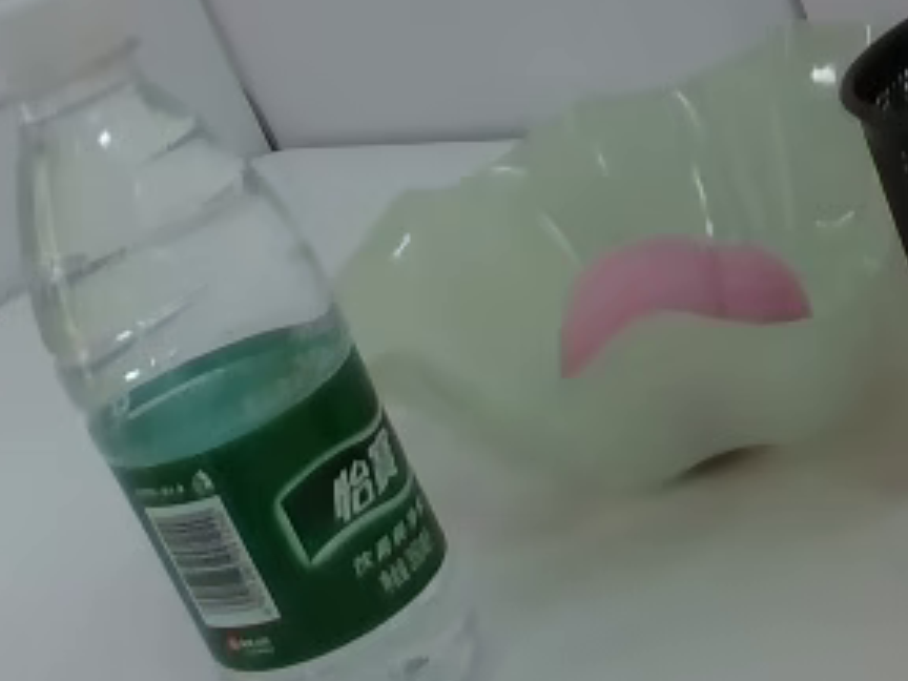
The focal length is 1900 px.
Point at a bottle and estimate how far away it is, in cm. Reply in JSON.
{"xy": [241, 471], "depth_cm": 39.4}
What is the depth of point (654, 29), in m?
0.731
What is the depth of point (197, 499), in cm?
39.6
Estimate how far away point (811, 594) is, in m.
0.409
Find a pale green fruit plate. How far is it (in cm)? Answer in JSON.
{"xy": [493, 250], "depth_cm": 57.9}
